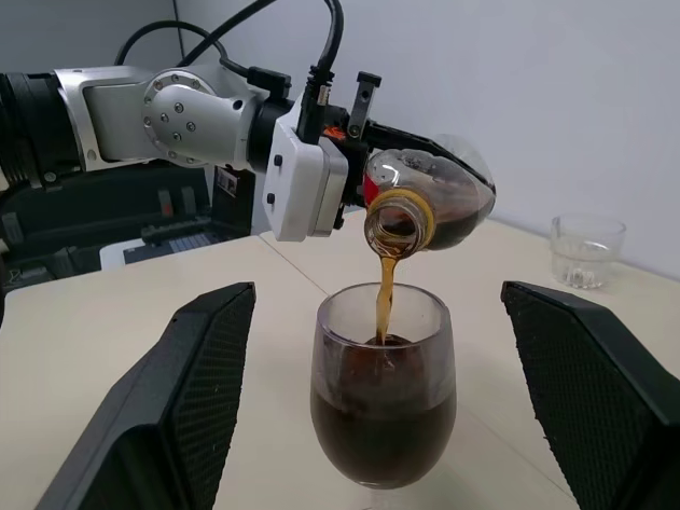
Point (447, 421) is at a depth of 0.189 metres.
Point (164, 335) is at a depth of 0.070 metres.
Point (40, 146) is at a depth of 0.230 metres.
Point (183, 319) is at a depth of 0.073 metres.
